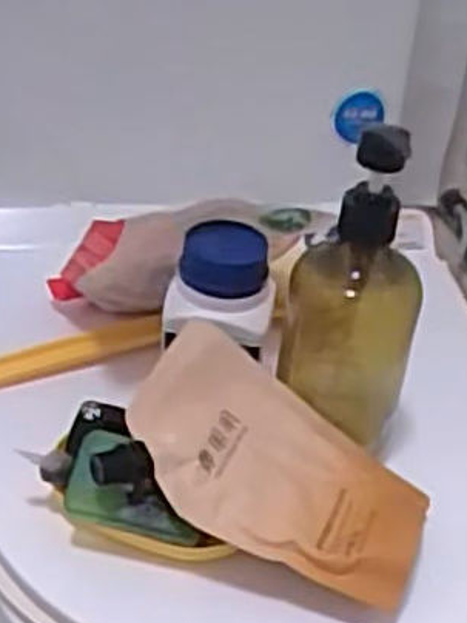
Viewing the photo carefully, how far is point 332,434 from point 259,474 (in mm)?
53

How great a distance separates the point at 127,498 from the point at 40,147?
0.603 m

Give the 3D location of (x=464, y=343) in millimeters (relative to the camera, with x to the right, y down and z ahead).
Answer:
(167, 23, 733)

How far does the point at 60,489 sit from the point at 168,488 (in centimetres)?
6.9

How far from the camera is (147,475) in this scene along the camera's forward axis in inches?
20.21

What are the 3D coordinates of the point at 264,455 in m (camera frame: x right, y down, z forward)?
(0.017, 0.079, 0.556)

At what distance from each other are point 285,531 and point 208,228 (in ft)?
0.591

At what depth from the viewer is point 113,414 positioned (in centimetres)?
56.4

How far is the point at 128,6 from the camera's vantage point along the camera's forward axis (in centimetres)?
92.3

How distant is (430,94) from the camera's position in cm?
113.5

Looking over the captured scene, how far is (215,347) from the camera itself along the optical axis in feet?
1.854

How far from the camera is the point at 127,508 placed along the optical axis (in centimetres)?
51.8

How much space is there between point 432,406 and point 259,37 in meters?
0.414

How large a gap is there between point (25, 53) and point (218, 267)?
18.21 inches

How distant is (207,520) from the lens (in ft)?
1.650

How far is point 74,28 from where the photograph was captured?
0.937 metres

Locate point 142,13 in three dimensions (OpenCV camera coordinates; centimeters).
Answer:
(-7.7, -25.1, 93.3)

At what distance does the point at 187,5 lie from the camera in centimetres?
93.0
